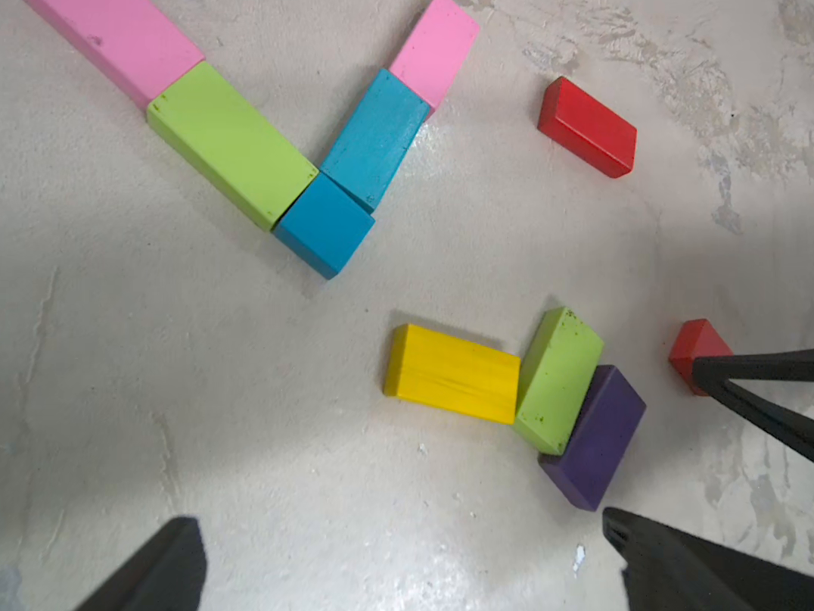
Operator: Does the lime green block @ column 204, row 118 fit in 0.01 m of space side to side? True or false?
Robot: false
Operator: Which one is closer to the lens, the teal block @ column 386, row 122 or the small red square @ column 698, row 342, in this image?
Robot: Of the two, the teal block @ column 386, row 122 and the small red square @ column 698, row 342, the one nearest the camera is the teal block.
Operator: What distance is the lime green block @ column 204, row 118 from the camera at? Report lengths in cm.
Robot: The lime green block @ column 204, row 118 is at a depth of 19 cm.
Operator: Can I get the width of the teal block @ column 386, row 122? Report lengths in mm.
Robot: The real width of the teal block @ column 386, row 122 is roughly 28 mm.
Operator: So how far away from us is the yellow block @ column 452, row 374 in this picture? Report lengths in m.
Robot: From the lens, the yellow block @ column 452, row 374 is about 0.22 m away.
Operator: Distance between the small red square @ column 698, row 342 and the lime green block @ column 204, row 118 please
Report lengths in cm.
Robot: The distance from the small red square @ column 698, row 342 to the lime green block @ column 204, row 118 is 28 cm.
